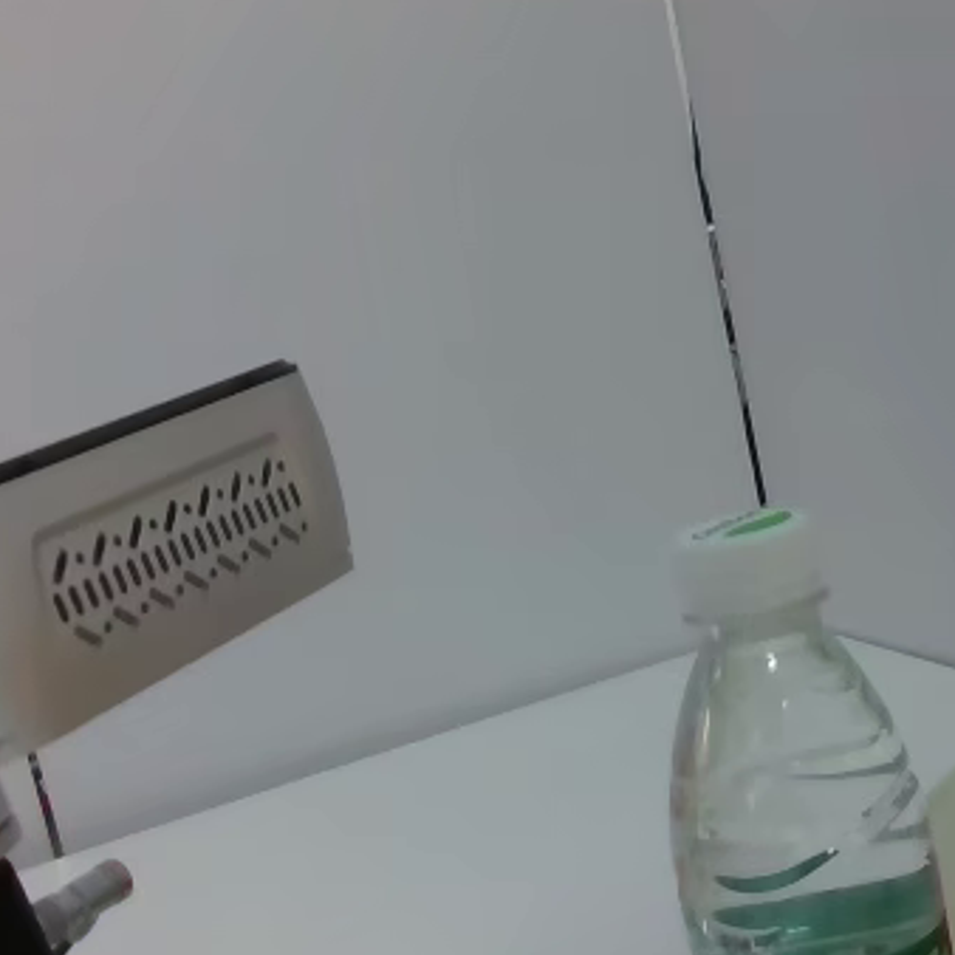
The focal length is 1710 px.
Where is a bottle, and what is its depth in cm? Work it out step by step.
Pixel: (798, 829)
Edge pixels: (677, 867), (924, 820)
Apparent span = √((924 - 677)² + (867 - 820)²) = 251 px
True span ≈ 5.6 cm
Distance from the camera = focal length · true span / apparent span = 1710 · 5.6 / 251 = 38.2 cm
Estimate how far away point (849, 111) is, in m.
0.80
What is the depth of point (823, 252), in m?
0.85
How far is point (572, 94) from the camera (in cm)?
90.1
